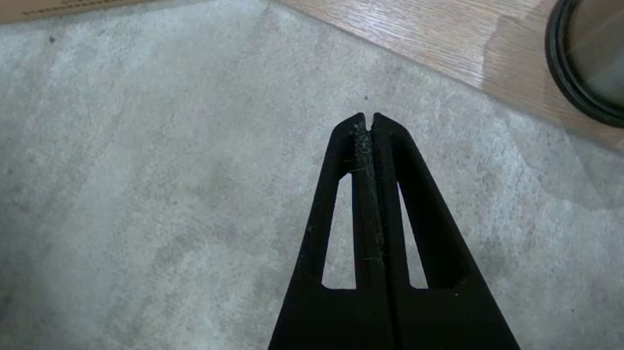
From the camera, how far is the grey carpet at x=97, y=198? Roughly 72.7 centimetres
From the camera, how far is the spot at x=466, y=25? Roughly 72.7 centimetres
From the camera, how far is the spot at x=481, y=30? Roughly 72.6 centimetres
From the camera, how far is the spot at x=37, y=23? Roughly 76.3 centimetres
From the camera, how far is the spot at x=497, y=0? Roughly 73.2 centimetres
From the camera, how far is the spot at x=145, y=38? Roughly 75.1 centimetres
